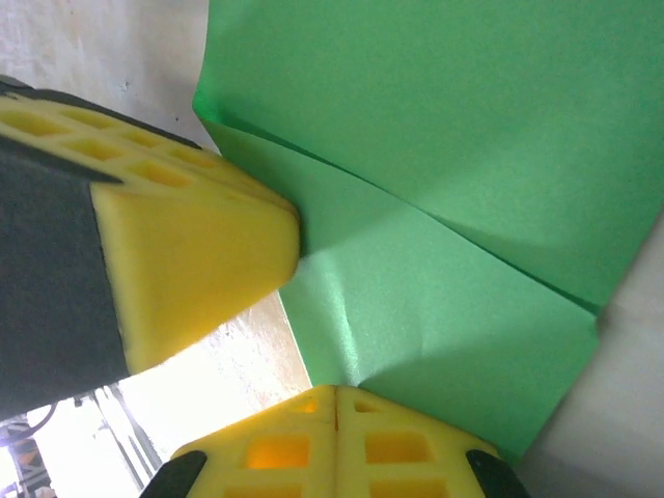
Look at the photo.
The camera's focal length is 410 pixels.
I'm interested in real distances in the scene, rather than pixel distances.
The segment joining point (491, 390) and point (44, 246) has a length of 7.4 cm.
The estimated depth of point (202, 94) from the camera is 10.6 cm.
The depth at point (491, 390) is 6.6 cm.
Point (368, 247) has a depth from the camera of 7.8 cm.
Point (44, 246) appears at a camera distance of 6.3 cm.
Along the camera's viewing axis, point (264, 451) is 7.2 cm out.
